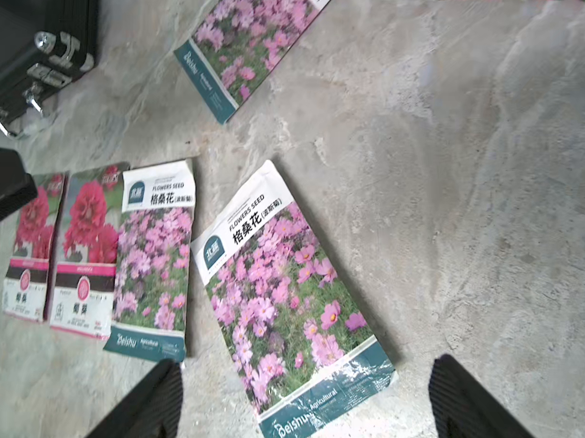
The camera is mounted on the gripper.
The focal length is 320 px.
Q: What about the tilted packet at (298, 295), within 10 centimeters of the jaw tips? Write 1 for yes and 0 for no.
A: 0
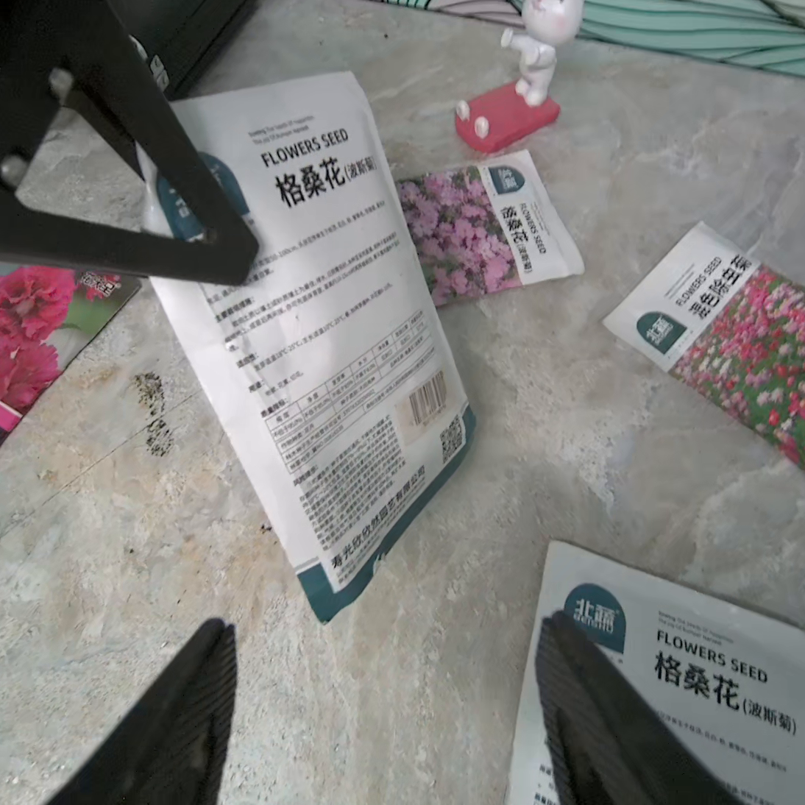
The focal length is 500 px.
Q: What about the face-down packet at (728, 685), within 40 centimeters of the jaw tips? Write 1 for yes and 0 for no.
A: 1
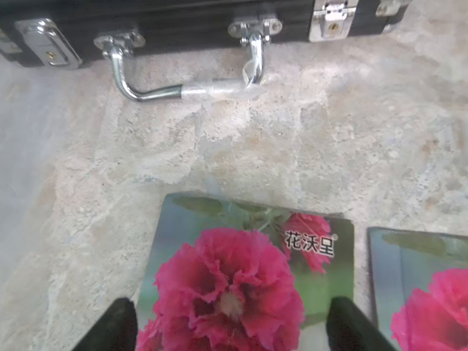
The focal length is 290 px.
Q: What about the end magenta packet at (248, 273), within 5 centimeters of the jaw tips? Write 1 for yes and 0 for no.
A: 0
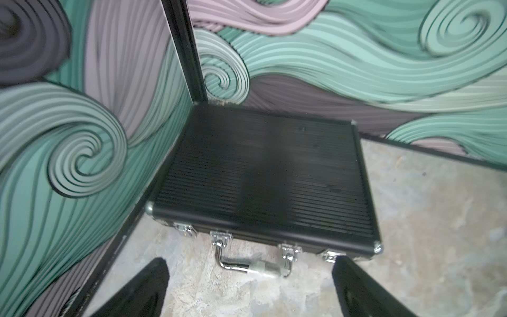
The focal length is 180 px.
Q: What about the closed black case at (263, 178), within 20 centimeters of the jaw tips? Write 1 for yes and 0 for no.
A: 1
